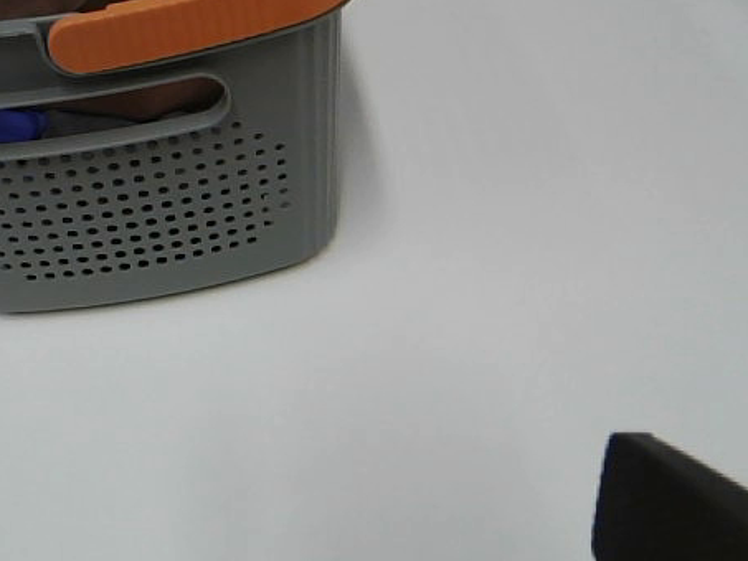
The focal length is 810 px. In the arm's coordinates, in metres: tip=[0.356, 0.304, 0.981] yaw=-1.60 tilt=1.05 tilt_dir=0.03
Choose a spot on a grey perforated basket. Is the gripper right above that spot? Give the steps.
Grey perforated basket: pixel (144, 208)
Where the gripper would land: below the picture
Offset right in the picture: about -0.079 m
Offset up in the picture: about 0.246 m
Picture right, in the arm's axes = (cos(yaw), sin(yaw)) = (cos(-1.60), sin(-1.60)) = (-0.029, -1.000)
Picture up, in the arm's axes = (-sin(yaw), cos(yaw)) = (1.000, -0.029)
Move = offset right * picture right + offset up * picture up = -0.079 * (-0.029, -1.000) + 0.246 * (1.000, -0.029) = (0.248, 0.072) m
Goal = tip + move = (0.356, 0.304) + (0.248, 0.072) = (0.604, 0.376) m
Length of the move = sqrt(0.248^2 + 0.072^2) = 0.258 m
Lined up (within 0.02 m)? 0.258 >= 0.02, so no
